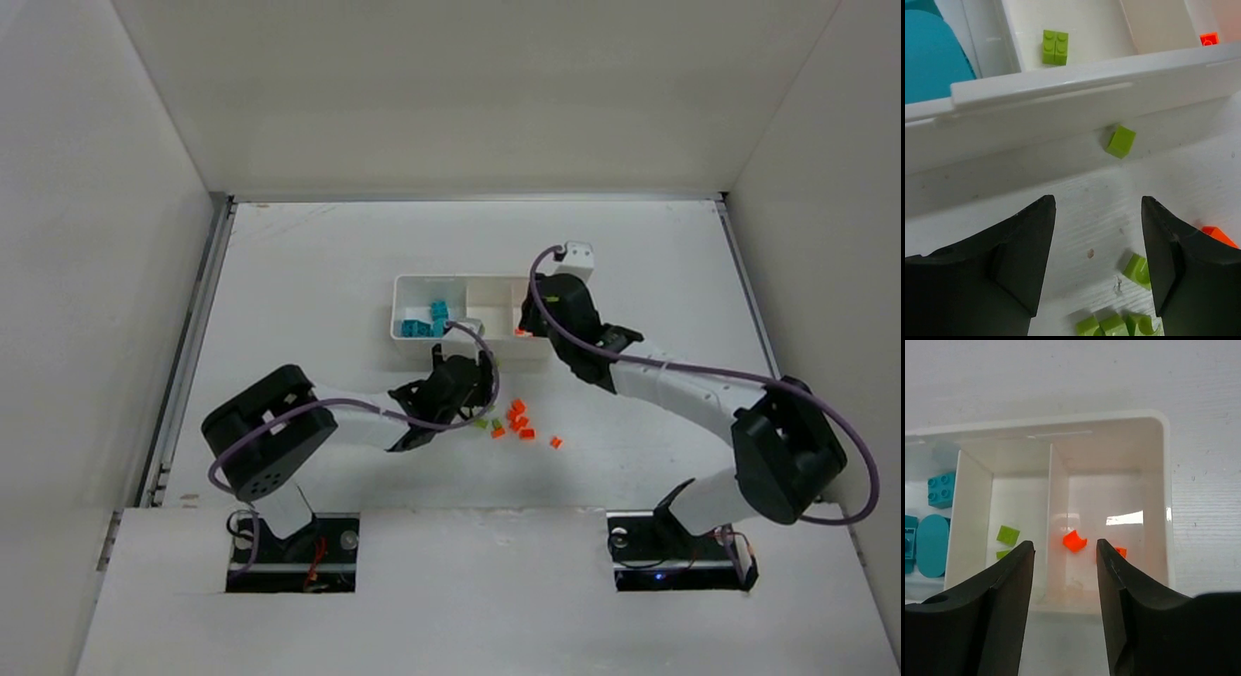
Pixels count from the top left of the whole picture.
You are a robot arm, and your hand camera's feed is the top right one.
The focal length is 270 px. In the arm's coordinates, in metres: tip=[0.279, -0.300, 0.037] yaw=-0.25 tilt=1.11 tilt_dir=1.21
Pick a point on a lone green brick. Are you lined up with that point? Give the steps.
Lone green brick: at (1121, 140)
Where the gripper would land if it went straight down: (1093, 205)
Gap right in the picture ≈ 0.014 m
Gap up in the picture ≈ 0.041 m
Picture right, in the arm's axes = (cos(yaw), sin(yaw)) = (cos(-0.25), sin(-0.25)) = (0.969, -0.247)
Picture up, in the arm's axes = (-sin(yaw), cos(yaw)) = (0.247, 0.969)
Move = gap right × picture right + gap up × picture up = 0.014 × (0.969, -0.247) + 0.041 × (0.247, 0.969) = (0.024, 0.036) m
Goal = tip + move = (0.279, -0.300) + (0.024, 0.036) = (0.303, -0.264) m
Length of the move = √(0.024² + 0.036²) = 0.043 m
Lined up (within 0.02 m)? 0.043 ≥ 0.02, so no
